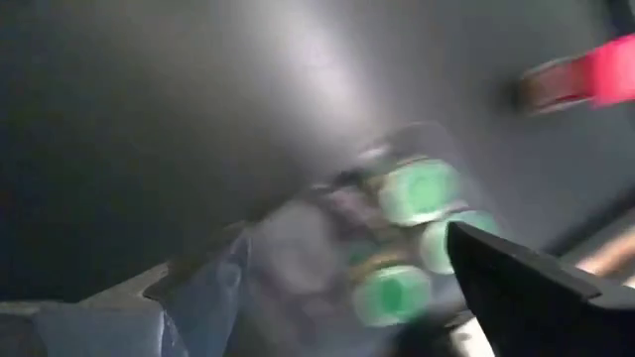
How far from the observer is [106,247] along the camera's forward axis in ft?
1.036

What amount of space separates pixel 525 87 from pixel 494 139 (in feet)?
0.215

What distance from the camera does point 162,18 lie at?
30.1 centimetres

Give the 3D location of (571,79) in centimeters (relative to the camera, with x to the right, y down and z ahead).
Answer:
(22.8, -9.2, 29.1)

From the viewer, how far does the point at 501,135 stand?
35.4 cm

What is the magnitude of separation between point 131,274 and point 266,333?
0.149 m

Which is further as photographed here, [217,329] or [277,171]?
[277,171]

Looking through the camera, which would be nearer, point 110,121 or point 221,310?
point 221,310

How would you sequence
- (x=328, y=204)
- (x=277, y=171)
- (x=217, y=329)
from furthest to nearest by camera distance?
(x=277, y=171) → (x=328, y=204) → (x=217, y=329)

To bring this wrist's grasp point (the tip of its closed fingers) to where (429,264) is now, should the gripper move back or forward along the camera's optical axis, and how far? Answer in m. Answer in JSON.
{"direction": "forward", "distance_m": 0.134}

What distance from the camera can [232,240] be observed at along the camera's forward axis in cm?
9.0

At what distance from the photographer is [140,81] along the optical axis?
30.4cm

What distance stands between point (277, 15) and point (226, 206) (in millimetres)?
196

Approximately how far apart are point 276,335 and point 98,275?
18.7 centimetres

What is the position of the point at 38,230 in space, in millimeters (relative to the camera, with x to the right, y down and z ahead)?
(-273, 48, 306)

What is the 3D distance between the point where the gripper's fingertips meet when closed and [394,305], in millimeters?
165

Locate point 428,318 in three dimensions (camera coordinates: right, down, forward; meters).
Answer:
(0.118, 0.154, 0.356)

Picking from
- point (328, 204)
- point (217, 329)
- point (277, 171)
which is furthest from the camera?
point (277, 171)

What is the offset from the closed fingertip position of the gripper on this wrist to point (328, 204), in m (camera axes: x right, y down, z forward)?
(-0.004, 0.003, 0.180)

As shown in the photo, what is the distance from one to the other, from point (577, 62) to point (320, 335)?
34.8 cm

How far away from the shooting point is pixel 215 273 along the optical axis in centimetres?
8.0

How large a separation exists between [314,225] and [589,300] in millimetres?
242

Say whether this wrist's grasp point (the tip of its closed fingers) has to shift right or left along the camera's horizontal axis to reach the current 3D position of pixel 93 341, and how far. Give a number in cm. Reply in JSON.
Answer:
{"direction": "left", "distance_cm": 4.1}

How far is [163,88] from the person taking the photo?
30.7 centimetres

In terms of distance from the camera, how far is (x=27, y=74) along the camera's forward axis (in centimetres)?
29.2

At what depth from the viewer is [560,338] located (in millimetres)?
64
